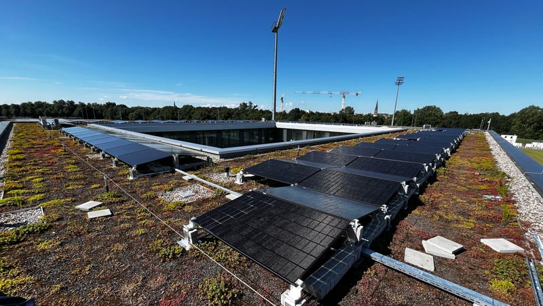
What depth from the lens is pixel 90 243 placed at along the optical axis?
6.52 meters

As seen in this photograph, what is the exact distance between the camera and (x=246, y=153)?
18.9m

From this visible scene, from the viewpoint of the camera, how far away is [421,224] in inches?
312

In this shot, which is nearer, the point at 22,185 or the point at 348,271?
the point at 348,271

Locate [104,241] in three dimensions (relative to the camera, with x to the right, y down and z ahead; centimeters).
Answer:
(-534, 281, 667)

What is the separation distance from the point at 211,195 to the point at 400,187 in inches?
343

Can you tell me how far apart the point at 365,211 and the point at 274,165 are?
6.40m

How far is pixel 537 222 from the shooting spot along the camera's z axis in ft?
25.7

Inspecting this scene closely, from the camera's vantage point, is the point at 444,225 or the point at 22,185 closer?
the point at 444,225

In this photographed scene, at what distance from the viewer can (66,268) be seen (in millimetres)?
5535

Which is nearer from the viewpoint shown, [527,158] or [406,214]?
[406,214]

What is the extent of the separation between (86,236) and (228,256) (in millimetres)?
4938

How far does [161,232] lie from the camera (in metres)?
7.13

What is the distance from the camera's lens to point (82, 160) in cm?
1686

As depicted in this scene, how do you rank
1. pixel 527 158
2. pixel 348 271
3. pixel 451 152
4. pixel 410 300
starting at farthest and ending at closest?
pixel 451 152 → pixel 527 158 → pixel 348 271 → pixel 410 300

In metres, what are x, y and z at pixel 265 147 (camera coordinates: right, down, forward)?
(-0.56, -0.49, 20.25)

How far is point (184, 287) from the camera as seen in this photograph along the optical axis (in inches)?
197

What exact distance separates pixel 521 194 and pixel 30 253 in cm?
2002

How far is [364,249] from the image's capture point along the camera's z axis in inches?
237

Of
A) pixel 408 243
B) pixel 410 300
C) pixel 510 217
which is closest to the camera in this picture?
pixel 410 300

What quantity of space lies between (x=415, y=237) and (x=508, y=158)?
64.6 feet

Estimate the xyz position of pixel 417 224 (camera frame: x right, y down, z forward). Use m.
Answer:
(5.49, 2.70, 7.87)

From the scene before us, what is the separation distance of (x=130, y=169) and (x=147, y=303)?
10018mm
